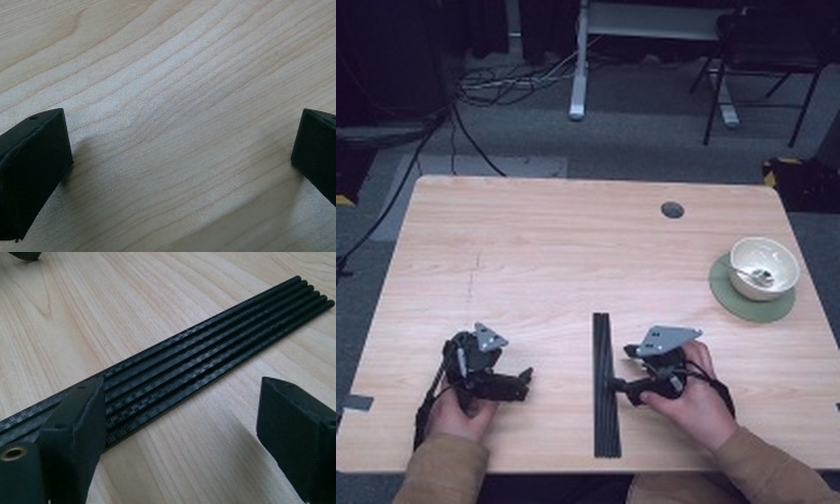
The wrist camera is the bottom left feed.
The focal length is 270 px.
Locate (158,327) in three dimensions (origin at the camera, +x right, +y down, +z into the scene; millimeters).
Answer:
(-5, -26, 140)

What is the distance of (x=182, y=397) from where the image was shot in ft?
0.386

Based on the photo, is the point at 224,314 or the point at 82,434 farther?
the point at 224,314

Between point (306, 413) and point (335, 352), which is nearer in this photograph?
point (306, 413)

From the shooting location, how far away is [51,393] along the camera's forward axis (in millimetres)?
121

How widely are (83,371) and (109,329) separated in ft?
0.091

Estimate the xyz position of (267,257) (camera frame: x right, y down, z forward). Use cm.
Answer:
(6.2, -7.6, 17.0)

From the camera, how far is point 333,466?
6.7 centimetres

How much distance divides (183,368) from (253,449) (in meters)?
0.045

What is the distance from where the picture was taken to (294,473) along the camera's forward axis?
0.075 meters

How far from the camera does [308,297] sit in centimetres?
14.8

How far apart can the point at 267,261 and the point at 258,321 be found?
2.13 inches

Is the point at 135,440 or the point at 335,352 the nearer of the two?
the point at 135,440

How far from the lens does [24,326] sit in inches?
5.56

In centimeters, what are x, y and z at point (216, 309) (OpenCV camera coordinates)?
(2.6, -3.7, 14.7)

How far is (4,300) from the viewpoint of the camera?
151 mm

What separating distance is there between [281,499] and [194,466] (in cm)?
3.3

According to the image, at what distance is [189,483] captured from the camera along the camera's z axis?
0.102 meters

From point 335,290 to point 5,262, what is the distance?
0.665 ft

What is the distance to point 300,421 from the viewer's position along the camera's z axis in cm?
7.3

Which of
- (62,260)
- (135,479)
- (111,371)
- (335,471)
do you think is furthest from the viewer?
(62,260)

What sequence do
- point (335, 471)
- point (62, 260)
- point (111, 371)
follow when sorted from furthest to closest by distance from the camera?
point (62, 260) > point (111, 371) > point (335, 471)

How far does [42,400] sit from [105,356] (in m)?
0.036
